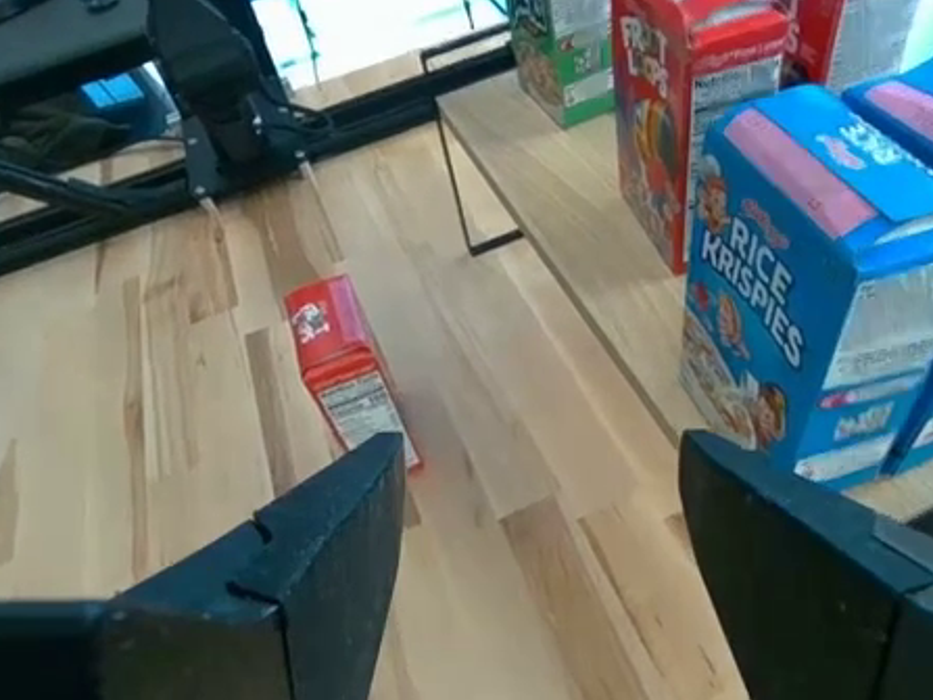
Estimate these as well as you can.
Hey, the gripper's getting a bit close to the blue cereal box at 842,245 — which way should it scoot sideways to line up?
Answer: Right
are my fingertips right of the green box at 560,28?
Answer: No
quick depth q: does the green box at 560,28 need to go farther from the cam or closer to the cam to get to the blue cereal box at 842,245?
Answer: Closer
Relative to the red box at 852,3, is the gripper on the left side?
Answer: Yes
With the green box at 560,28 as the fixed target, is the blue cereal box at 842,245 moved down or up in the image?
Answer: Up
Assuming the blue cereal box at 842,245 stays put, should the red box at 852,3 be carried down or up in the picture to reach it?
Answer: Down
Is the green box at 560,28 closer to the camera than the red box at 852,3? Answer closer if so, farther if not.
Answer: Farther
